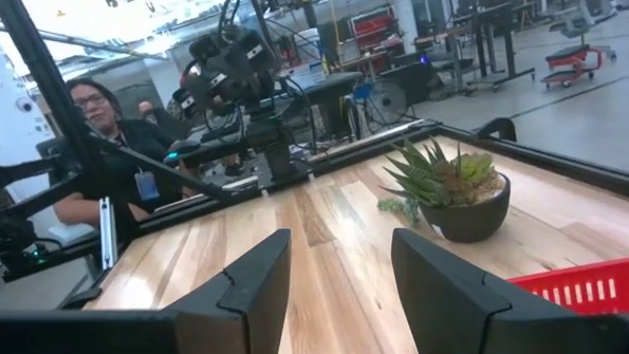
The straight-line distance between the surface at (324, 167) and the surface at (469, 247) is 0.427 m.
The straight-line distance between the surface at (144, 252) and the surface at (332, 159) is 0.447 m.
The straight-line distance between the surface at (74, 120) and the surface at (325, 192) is 0.513 m.
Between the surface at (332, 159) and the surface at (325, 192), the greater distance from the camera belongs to the surface at (332, 159).
